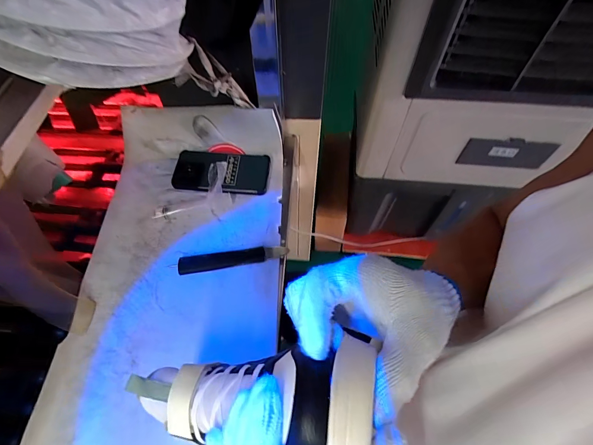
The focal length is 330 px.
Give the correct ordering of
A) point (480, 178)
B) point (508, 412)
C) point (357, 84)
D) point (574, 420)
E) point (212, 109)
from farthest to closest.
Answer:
point (357, 84) → point (480, 178) → point (212, 109) → point (508, 412) → point (574, 420)

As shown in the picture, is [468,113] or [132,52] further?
[468,113]

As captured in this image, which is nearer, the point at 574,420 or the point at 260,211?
the point at 574,420

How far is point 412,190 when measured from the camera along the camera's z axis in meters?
0.938

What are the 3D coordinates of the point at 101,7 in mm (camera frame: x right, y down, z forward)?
(-161, -176, 260)

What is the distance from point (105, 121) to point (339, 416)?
0.770m

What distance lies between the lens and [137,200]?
55.4cm

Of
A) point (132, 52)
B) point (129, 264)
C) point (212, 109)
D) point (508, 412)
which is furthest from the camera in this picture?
point (212, 109)

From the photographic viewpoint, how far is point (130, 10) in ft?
0.894

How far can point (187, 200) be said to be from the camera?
21.80 inches

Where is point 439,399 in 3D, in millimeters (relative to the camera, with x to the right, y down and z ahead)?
(111, 138, 267)

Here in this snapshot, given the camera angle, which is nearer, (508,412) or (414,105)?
(508,412)

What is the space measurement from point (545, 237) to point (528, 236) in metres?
0.018

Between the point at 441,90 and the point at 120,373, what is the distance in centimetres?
69.7

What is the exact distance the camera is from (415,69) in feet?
1.985

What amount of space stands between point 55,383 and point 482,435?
485 mm

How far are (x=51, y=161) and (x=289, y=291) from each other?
0.561 m

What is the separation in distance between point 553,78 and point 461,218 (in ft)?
1.749

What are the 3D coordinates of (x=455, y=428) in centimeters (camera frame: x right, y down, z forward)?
(11.6, 15.0, 24.9)

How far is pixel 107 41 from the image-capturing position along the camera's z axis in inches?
11.17

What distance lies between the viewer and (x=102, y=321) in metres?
0.461

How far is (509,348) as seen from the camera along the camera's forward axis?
0.222 metres

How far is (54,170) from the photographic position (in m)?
0.577
